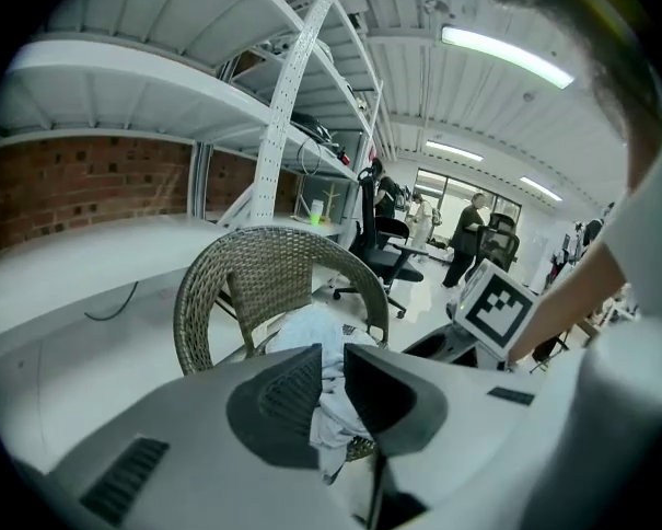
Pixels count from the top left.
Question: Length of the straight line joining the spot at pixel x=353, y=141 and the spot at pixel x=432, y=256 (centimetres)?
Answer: 416.0

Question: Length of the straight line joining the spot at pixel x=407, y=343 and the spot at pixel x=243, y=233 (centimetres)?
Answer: 120.1

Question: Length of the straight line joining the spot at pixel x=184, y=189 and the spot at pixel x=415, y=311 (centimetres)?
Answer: 202.4

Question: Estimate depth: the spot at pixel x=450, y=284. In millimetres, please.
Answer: 2289

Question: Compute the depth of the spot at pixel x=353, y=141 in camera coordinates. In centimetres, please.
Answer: 127.1

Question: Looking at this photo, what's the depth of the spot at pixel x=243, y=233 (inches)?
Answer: 14.3

